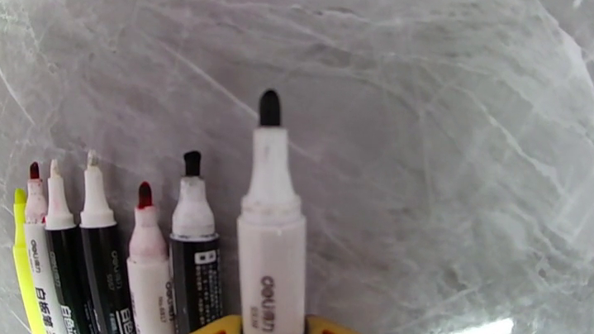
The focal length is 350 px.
Horizontally speaking, is the white cap at x=96, y=214 between the white pen at x=270, y=222 and the right edge of the image?
No
After a pan to centre the white cap at x=96, y=214 that stops halfway, on which side of centre does the white cap at x=96, y=214 remain, left or right?
Left
Suppose a depth-based mist overlay is applied to the picture. Which of the white pen at x=270, y=222 or the white cap at x=96, y=214 would be hidden more by the mist?
The white cap
